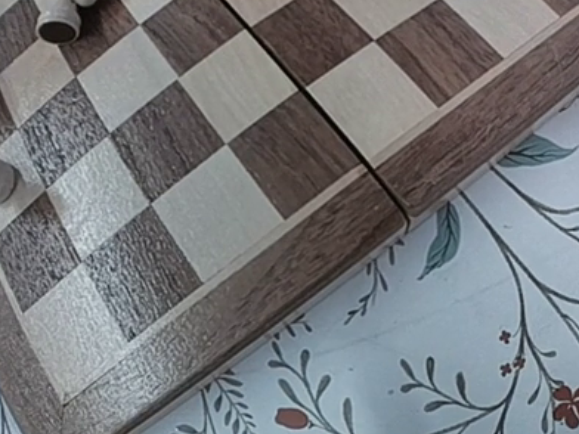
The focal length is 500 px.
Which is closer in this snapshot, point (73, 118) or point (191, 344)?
point (191, 344)

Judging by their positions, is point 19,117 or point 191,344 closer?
point 191,344

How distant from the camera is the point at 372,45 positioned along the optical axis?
152 millimetres

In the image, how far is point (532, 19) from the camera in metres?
0.15

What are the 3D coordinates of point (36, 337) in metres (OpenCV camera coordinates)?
(-0.084, 0.039, 0.149)

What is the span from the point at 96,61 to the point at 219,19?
0.05 m

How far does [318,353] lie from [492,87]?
0.10 meters

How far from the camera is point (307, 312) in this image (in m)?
0.16

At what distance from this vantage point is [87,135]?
0.16 metres

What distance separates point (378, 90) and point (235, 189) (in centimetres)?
5.3

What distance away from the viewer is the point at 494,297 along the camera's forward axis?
15.4cm

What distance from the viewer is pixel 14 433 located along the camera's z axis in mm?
169

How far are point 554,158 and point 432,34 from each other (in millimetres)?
62

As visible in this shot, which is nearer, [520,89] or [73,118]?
[520,89]

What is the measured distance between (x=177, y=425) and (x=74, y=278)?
61mm

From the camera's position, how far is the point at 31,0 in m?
0.18

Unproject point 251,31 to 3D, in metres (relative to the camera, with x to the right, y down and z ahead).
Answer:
(-0.013, -0.062, 0.161)

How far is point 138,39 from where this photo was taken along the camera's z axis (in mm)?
167

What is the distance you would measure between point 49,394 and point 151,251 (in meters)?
0.06

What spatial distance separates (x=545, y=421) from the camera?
5.58 inches

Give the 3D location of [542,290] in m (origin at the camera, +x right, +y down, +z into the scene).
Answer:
(0.084, 0.024, 0.152)
